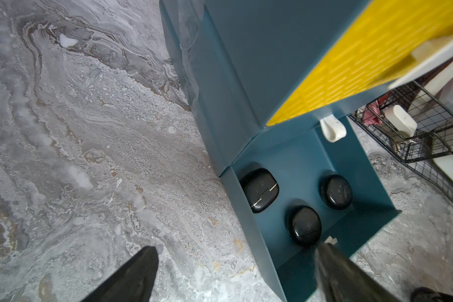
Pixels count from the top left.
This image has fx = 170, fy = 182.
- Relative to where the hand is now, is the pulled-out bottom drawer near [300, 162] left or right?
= right
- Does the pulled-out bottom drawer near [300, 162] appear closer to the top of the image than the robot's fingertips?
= yes
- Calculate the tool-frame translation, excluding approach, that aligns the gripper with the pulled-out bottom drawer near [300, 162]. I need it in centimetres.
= right by 10.1 and down by 4.4
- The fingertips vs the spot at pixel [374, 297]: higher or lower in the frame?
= higher
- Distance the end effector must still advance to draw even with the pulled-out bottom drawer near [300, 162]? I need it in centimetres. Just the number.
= 17.2
